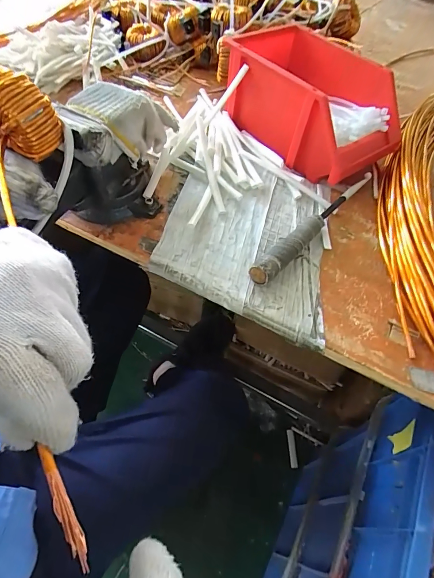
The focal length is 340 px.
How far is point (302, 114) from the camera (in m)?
0.467
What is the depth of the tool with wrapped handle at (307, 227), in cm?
44.1
